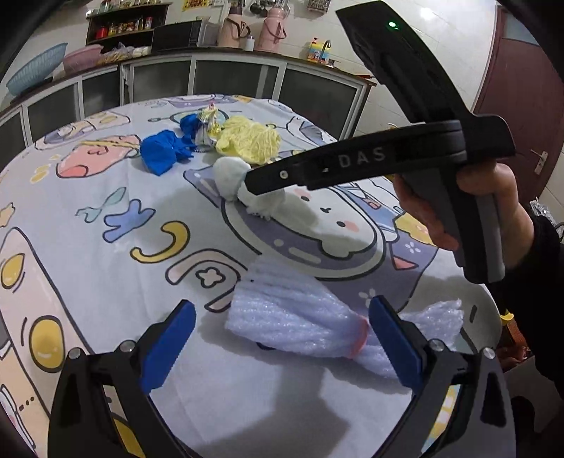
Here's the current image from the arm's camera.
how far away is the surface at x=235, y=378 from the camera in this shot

9.9 centimeters

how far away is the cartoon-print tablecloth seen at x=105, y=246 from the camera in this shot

13.4 centimeters

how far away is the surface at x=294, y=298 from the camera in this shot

11.5 centimeters

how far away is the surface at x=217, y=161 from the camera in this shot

20.0 centimeters

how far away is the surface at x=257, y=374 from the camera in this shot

10.3 centimeters

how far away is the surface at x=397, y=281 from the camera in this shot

17.9 centimeters

